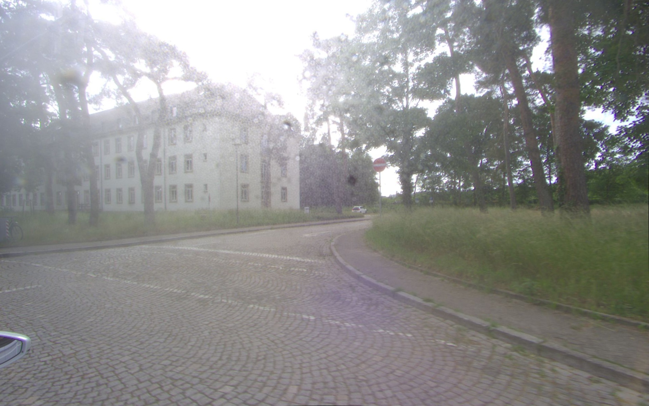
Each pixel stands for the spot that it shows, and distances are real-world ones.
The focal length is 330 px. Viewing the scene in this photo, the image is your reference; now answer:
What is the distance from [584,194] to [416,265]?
536cm

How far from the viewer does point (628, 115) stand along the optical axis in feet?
49.4

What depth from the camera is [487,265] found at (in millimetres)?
6305

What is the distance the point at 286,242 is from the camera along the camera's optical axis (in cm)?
1436

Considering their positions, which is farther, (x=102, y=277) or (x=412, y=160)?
(x=412, y=160)

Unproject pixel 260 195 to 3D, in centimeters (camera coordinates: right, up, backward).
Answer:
(-868, 181, -4452)

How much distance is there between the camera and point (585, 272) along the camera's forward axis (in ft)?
16.4

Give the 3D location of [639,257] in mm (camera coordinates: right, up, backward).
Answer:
(4753, -709, -5014)

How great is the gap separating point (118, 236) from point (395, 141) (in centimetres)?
1621

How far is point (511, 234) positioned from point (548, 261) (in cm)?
70

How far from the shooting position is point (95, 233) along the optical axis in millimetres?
15766

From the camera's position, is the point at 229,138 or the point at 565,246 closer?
the point at 565,246

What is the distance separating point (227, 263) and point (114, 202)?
161ft

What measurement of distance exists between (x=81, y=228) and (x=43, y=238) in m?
5.06

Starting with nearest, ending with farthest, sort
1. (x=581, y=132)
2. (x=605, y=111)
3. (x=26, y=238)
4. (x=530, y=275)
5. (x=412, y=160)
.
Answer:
(x=530, y=275) < (x=605, y=111) < (x=581, y=132) < (x=26, y=238) < (x=412, y=160)

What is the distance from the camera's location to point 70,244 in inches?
526

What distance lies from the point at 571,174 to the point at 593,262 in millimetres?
5188

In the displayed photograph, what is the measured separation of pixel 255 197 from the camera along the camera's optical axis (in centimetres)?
4375

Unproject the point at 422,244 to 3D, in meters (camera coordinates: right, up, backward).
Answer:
(2.51, -0.88, -8.58)

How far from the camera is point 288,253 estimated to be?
11.1 meters

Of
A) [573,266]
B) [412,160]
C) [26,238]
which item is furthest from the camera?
[412,160]

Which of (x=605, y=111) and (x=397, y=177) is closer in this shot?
(x=605, y=111)

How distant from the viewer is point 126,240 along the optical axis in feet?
49.4
